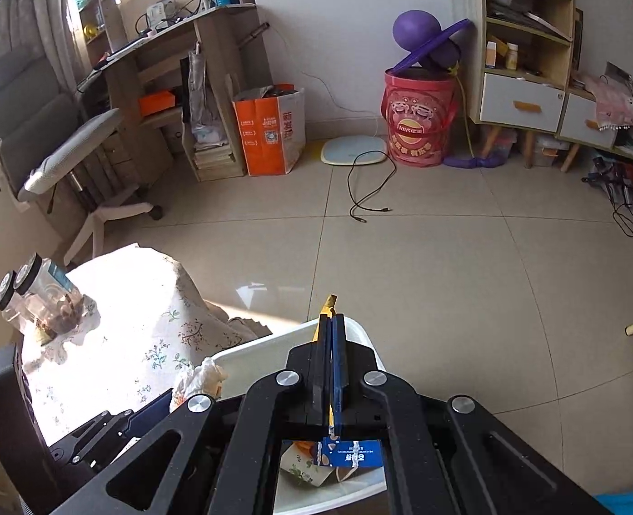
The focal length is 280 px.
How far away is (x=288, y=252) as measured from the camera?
0.809 metres

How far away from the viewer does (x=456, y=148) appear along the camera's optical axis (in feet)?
3.219

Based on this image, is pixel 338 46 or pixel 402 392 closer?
pixel 402 392

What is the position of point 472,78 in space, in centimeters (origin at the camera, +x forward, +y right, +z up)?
(72.0, 53.5, 62.6)

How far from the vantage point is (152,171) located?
50.08 inches

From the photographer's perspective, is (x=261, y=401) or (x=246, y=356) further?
(x=246, y=356)

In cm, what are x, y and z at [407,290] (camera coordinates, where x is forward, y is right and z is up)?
(65.9, 22.2, -8.1)

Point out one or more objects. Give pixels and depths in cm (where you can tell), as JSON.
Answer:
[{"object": "orange bag", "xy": [270, 129], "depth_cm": 95.3}, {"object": "red bucket", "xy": [420, 115], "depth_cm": 83.2}, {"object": "wrapper", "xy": [329, 303]}, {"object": "bin", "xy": [261, 348], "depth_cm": 34.3}, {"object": "black cable", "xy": [370, 188]}]

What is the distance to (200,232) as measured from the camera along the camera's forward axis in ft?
3.100

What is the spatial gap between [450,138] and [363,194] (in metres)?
0.453

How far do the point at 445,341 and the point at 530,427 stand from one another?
29.6cm

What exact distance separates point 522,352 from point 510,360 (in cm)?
4.0

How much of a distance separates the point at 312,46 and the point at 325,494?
1376 millimetres

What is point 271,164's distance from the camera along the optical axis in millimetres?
1066

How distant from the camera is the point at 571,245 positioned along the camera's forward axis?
628 millimetres

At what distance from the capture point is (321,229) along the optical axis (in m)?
0.846

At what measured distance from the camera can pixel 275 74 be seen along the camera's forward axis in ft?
3.383
